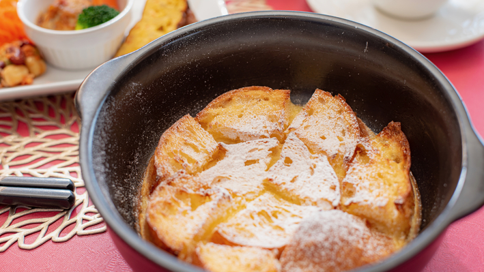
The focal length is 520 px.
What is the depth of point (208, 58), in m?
0.266
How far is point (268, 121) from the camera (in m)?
0.260
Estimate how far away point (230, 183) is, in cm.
22.8
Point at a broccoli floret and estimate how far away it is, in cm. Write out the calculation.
Position in the image: (95, 16)
Edge pixels: (76, 24), (115, 9)
Span in the image = √((115 - 76)² + (24 - 9)²) = 42 px
Physical span ≈ 2.9 cm
Distance = focal length × physical span / span in the image = 520 × 2.9 / 42 = 35.9 cm
